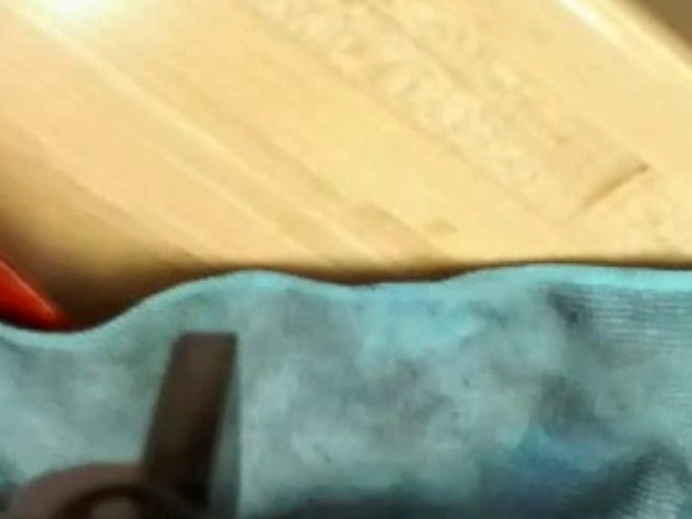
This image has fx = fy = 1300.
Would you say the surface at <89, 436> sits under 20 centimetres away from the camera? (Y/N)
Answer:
N
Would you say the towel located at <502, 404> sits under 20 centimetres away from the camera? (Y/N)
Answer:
N
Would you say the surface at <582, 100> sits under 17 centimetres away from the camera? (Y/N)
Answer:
N
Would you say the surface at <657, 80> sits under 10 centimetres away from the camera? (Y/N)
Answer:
N
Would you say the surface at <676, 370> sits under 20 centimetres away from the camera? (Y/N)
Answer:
N
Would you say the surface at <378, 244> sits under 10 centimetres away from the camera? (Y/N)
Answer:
N
